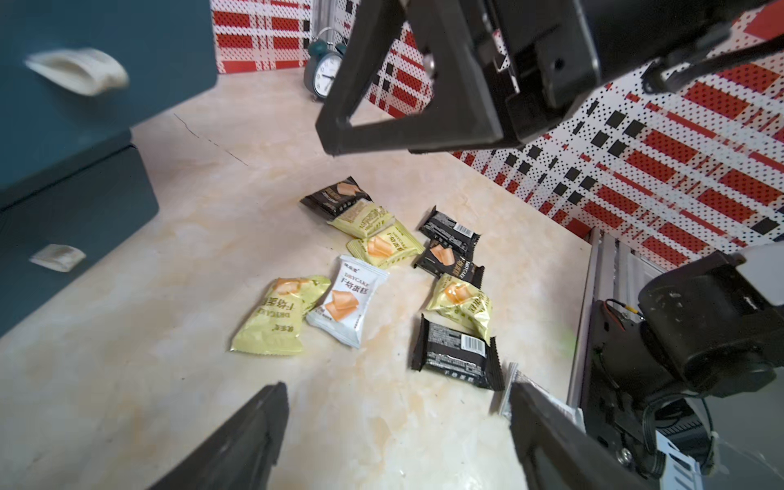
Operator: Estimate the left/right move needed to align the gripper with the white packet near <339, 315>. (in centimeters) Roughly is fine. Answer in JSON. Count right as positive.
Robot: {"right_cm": -5}
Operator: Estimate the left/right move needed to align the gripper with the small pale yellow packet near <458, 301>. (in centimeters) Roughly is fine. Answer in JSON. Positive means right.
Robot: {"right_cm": 7}
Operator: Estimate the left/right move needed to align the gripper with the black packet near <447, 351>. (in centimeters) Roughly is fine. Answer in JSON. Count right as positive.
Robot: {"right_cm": 5}
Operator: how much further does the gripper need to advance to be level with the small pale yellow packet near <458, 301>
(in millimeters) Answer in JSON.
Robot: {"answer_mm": 172}
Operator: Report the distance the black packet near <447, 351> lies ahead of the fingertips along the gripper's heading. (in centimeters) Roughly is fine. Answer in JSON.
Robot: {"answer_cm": 13}
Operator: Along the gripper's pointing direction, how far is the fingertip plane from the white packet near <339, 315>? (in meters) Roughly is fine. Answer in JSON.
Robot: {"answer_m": 0.13}
